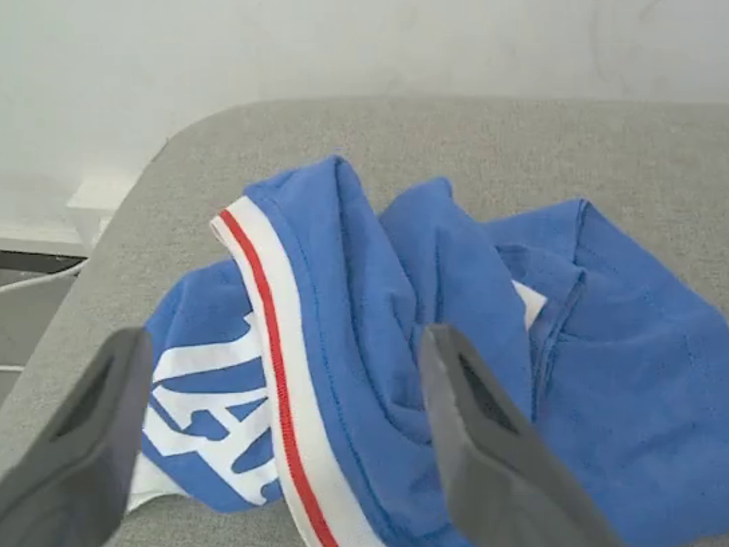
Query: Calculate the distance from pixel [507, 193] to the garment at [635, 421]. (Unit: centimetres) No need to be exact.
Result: 14 cm.
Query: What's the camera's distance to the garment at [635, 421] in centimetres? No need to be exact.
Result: 25 cm.
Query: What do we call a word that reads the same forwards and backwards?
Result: A word that reads the same in both directions is called a palindrome.
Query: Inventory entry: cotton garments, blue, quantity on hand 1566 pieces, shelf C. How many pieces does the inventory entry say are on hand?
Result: 1566 pieces
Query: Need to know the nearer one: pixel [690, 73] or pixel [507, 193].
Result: Pixel [507, 193].
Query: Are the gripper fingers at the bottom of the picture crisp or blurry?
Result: Blurry
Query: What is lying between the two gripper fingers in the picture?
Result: A crumpled blue garment
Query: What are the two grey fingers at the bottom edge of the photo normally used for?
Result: They are used to grasp and hold objects.
